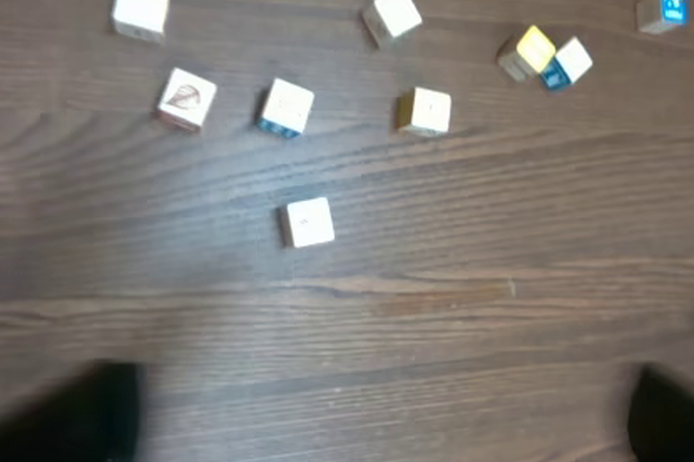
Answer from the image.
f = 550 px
Let's figure out how wide the whitish cube @ column 288, row 104 is.
I'd say 0.03 meters.
Width across the small letter cube @ column 188, row 96, please.
Probably around 0.03 meters.
At what distance from the camera does the whitish cube @ column 288, row 104 appear?
Maybe 0.38 meters.
How much distance separates the camera from the small letter cube @ column 188, row 96?
Estimated at 0.36 meters.
Not the pixel distance, the real one: how far is the small letter cube @ column 188, row 96 from the whitish cube @ column 288, row 104?
That's roughly 0.07 meters.
